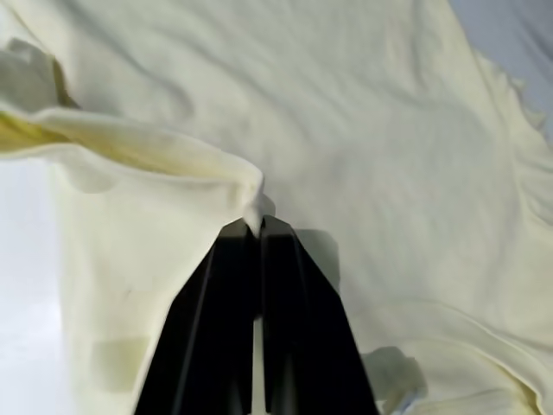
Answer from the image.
- the spot at pixel (407, 198) depth beyond the spot at pixel (169, 114): 0.03 m
- nearer the camera, the spot at pixel (462, 220) or the spot at pixel (357, 207): the spot at pixel (357, 207)
- direct distance the spot at pixel (92, 28)–the spot at pixel (407, 198): 0.21 m
